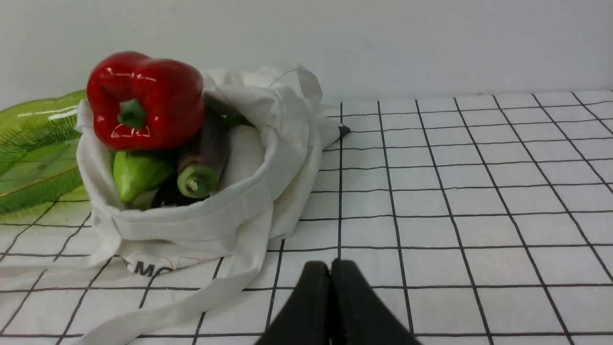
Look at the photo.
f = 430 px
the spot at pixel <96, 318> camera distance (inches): 12.0
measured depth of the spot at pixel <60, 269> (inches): 13.4
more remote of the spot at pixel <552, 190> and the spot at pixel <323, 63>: spot at pixel <323, 63>
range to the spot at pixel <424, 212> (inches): 14.6
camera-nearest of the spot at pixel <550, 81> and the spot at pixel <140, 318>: spot at pixel <140, 318>
